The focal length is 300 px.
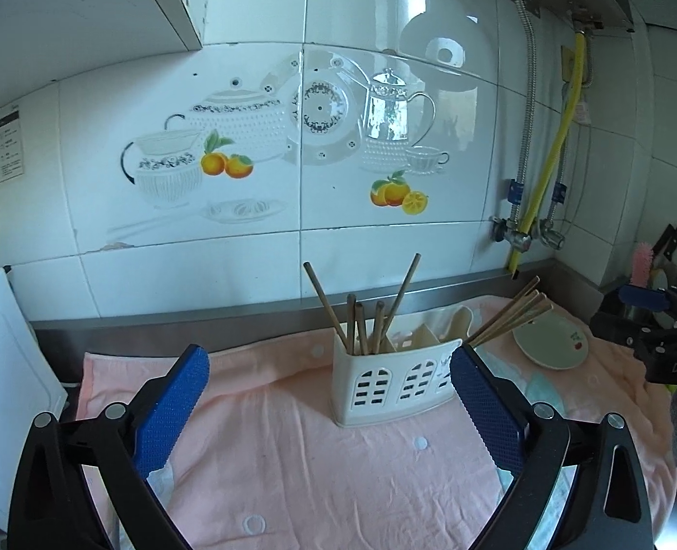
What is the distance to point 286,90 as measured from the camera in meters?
0.31

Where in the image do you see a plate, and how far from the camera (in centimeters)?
(551, 343), 50.4 centimeters

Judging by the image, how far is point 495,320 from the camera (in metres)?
0.35

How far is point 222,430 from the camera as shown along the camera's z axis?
1.141 feet

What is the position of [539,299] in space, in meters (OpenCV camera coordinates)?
(0.247, 0.032, 0.308)

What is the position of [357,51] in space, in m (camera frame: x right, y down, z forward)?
(0.027, -0.284, 0.305)

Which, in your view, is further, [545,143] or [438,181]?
[545,143]

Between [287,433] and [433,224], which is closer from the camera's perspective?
[287,433]

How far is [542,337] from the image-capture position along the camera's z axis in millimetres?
520

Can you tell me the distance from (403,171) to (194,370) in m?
0.39

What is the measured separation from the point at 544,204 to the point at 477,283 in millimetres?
235

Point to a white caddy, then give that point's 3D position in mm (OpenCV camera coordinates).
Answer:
(390, 386), at (64, 137, 347)

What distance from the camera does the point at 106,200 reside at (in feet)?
0.95

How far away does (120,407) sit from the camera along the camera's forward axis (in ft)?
0.21

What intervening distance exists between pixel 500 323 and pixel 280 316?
30.4cm

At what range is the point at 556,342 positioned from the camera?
19.74 inches

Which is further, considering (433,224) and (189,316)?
(433,224)

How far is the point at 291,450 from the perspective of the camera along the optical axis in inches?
13.23

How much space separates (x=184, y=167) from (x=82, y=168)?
14.9 cm
